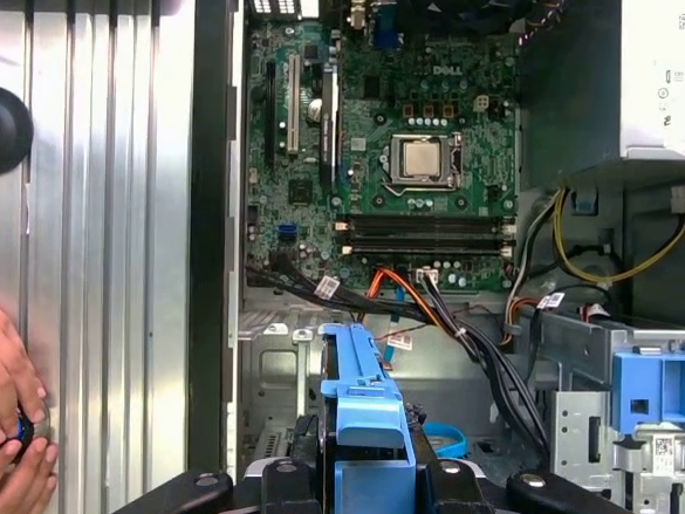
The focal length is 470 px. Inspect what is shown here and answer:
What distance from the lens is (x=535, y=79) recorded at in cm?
40.9

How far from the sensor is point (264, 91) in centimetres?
41.5

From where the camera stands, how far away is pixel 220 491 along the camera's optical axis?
10.4 centimetres

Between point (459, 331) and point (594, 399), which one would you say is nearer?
point (594, 399)

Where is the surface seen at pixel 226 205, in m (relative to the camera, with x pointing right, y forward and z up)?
(-0.067, 0.265, 0.030)

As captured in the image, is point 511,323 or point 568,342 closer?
point 568,342

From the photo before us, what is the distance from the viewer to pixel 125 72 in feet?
1.418

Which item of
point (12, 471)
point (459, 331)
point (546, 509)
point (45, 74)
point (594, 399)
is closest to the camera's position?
point (546, 509)

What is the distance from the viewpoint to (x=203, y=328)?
261 mm

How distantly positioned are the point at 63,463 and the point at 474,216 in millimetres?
452

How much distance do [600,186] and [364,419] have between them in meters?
0.369

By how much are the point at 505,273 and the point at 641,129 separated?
168 millimetres

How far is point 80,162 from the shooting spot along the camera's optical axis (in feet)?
1.415

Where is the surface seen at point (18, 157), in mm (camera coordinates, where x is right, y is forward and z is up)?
(-307, 426, 94)

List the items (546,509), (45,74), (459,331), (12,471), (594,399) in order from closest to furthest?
(546,509), (594,399), (459,331), (12,471), (45,74)

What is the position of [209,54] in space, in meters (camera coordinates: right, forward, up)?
(-0.077, 0.262, 0.116)

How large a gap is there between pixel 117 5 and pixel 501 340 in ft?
1.573

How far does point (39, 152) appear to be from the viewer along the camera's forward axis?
1.409ft

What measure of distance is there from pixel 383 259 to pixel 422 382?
0.126 meters

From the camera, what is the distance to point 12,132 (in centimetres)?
42.1

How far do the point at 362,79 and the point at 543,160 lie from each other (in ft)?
0.571

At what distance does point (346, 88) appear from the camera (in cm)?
42.2

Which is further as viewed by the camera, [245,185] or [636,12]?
[245,185]
